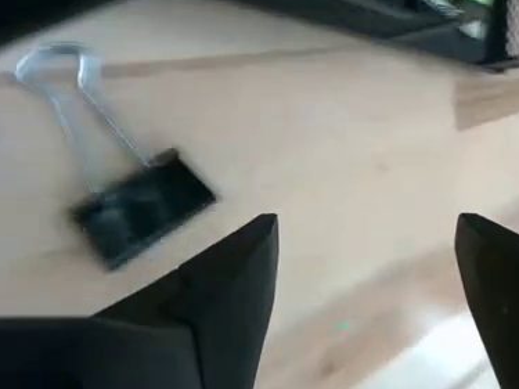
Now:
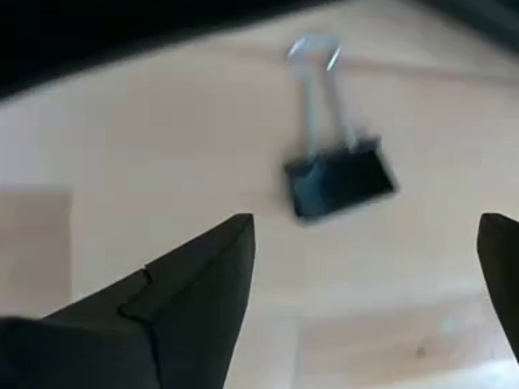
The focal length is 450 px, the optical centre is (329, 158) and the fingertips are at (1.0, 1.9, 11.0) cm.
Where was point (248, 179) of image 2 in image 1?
[28, 239]
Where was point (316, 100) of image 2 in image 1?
[82, 123]
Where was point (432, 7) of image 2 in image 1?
out of view
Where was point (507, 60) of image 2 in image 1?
[298, 30]
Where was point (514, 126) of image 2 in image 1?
[331, 96]
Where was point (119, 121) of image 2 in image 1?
out of view
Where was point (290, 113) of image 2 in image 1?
[54, 147]
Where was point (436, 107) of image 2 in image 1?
[237, 96]
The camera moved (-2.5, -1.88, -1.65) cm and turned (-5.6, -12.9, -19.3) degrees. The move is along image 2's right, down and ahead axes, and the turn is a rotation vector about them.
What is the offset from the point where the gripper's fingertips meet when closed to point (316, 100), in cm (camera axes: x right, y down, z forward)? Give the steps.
Same point in image 1: (82, 123)
Lens distortion: small
Corrected for the turn = (82, 123) rotated by (5.6, 12.9, 19.3) degrees = (226, 25)
Parallax in x = 226 - 316 = -90 px
Pixels from centre = 226 - 329 = -103 px
Depth = (focal length · move right - pixels from centre · move ahead) / parallax = (450 · (-2.5) - (-103) · (-1.65)) / (-90) = (-1125 - 169.95) / (-90) = -1294.95 / (-90) = 14.4 cm
Right of the camera = (x - centre x) · depth / focal length = (316 - 329) · 14.4 / 450 = -0.4 cm
Down from the camera = (y - centre y) · depth / focal length = (100 - 158) · 14.4 / 450 = -1.9 cm
Offset = (right, down, depth) - fingertips = (-0.4, -1.9, 14.4) - (1.0, 1.9, 11.0) = (-1.4, -3.8, 3.4) cm
Between the fingers? no
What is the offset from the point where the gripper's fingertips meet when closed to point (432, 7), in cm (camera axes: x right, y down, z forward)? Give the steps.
Same point in image 1: out of view, so can't triangulate
Estimated depth ≈ 14.8 cm
Right of the camera = (x - centre x) · depth / focal length = (432 - 329) · 14.8 / 450 = 3.4 cm
Down from the camera = (y - centre y) · depth / focal length = (7 - 158) · 14.8 / 450 = -5.0 cm
Offset = (right, down, depth) - fingertips = (3.4, -5.0, 14.8) - (1.0, 1.9, 11.0) = (2.4, -6.9, 3.8) cm
Between the fingers? no
